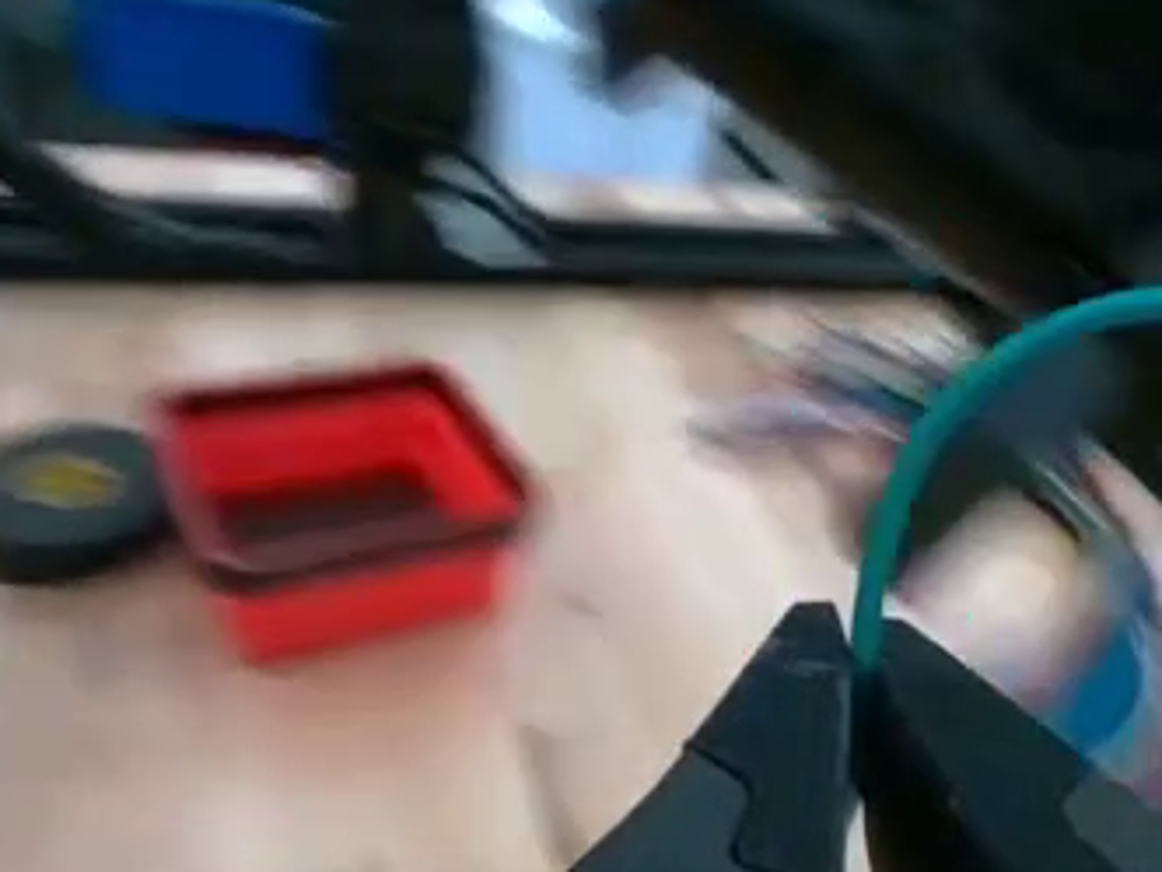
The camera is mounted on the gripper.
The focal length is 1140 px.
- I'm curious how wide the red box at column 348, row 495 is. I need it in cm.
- 11.7 cm
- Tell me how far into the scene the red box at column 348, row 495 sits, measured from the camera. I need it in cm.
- Roughly 45.8 cm from the viewpoint.
